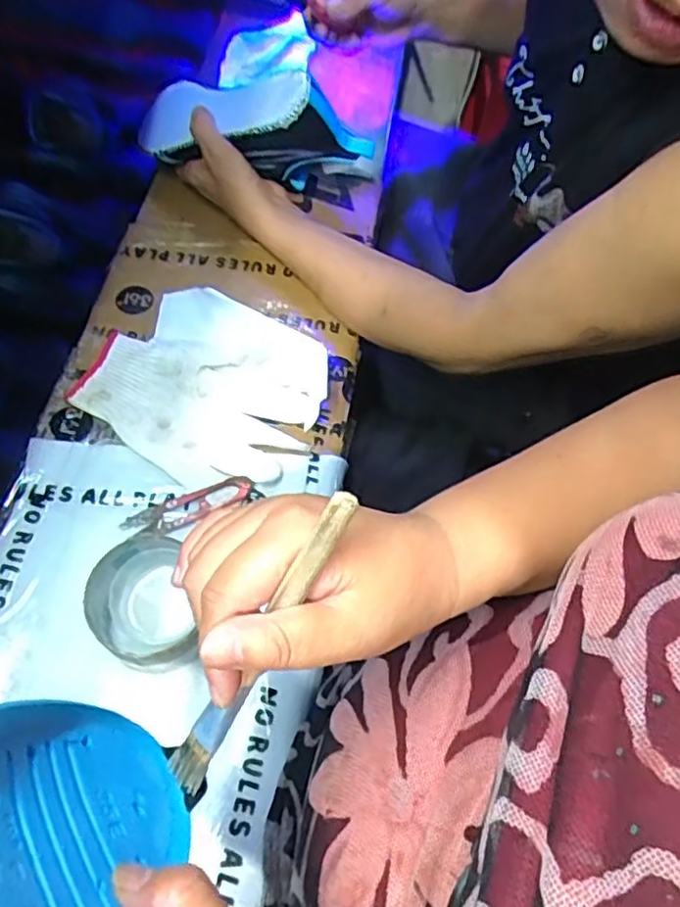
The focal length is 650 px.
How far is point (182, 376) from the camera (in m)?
0.544
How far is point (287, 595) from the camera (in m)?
0.256
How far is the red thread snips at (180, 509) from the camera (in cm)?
50.8
